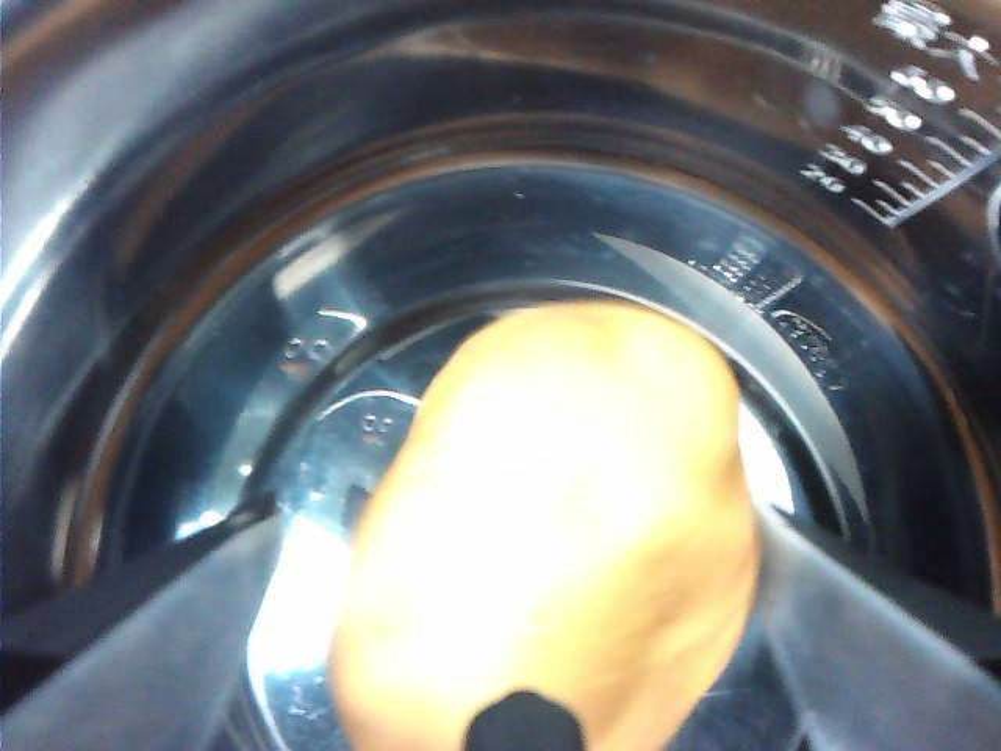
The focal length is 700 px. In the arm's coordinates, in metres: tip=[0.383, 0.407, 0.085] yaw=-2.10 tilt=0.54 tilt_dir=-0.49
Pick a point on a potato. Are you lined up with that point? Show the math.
Potato: at (546, 531)
Going straight down, the gripper lands at: (512, 509)
Gap right in the picture ≈ 0.005 m
Gap up in the picture ≈ -0.001 m
Picture right, in the arm's axes = (cos(yaw), sin(yaw)) = (cos(-2.10), sin(-2.10)) = (-0.505, -0.863)
Picture up, in the arm's axes = (-sin(yaw), cos(yaw)) = (0.863, -0.505)
Move = gap right * picture right + gap up * picture up = 0.005 * (-0.505, -0.863) + (-0.001) * (0.863, -0.505) = (-0.003, -0.004) m
Goal = tip + move = (0.383, 0.407) + (-0.003, -0.004) = (0.380, 0.403) m
Length of the move = sqrt((-0.003)^2 + (-0.004)^2) = 0.005 m
Lined up (within 0.02 m)? 0.005 < 0.02, so yes
